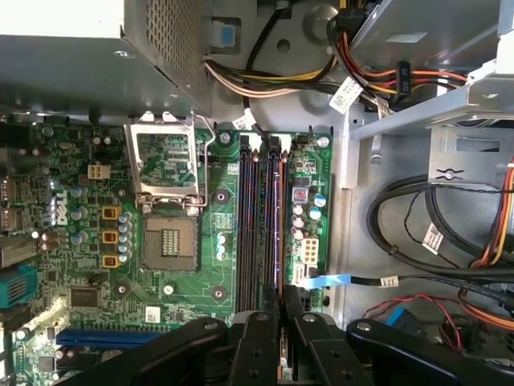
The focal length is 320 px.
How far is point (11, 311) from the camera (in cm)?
23.3
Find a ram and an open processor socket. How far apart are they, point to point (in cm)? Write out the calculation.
Ram: pixel (279, 226), depth ≈ 22.8 cm
Open processor socket: pixel (170, 242), depth ≈ 24.1 cm
Gap across the image ≈ 8.2 cm
Depth gap = 24.1 − 22.8 = 1.3 cm
Straight-line distance = √(gap across the image² + depth gap²) = √(8.2² + 1.3²) = 8.3 cm
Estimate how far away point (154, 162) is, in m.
0.24
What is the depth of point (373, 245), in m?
0.26
